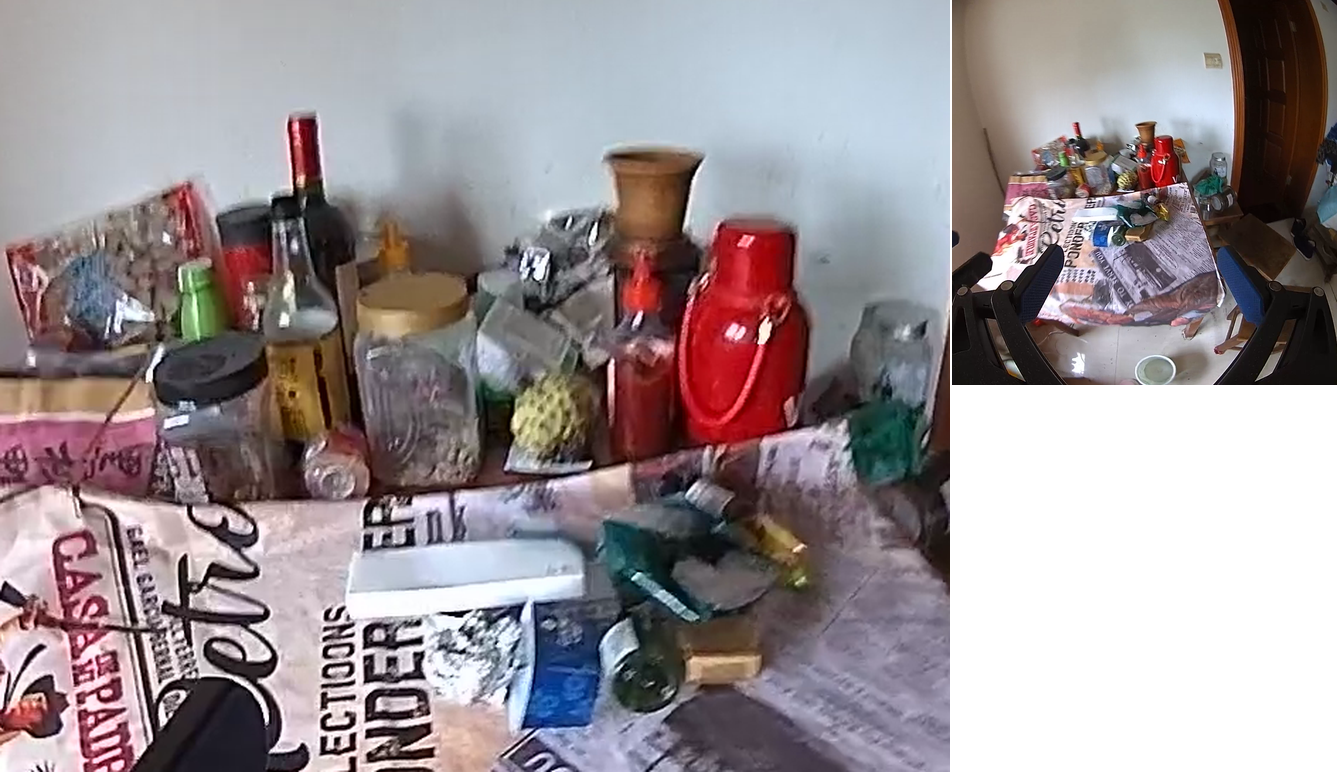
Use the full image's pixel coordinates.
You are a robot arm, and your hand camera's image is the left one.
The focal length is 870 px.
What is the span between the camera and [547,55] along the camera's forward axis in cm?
87.2

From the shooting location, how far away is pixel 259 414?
659 millimetres

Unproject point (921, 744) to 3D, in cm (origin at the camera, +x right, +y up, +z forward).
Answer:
(24.8, -20.4, 41.7)

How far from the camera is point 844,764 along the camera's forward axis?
416mm

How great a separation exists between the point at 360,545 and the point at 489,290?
329 millimetres

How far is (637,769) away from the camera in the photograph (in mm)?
439

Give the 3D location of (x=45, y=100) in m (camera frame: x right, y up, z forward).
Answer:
(-0.479, 0.311, 0.836)

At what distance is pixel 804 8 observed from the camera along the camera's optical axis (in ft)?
2.815

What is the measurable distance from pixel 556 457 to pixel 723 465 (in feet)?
0.448

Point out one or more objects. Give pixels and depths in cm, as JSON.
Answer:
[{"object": "flat white box", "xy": [472, 574], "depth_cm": 55.5}, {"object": "red thermos", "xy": [743, 351], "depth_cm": 64.4}]

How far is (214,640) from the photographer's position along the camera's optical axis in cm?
57.1

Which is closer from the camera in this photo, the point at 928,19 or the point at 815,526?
the point at 815,526

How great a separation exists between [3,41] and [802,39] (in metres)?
0.884

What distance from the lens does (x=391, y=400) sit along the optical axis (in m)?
0.694

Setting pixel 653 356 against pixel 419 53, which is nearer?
pixel 653 356

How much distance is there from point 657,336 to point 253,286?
1.209 feet

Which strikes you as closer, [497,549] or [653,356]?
[497,549]

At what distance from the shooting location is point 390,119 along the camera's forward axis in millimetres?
890
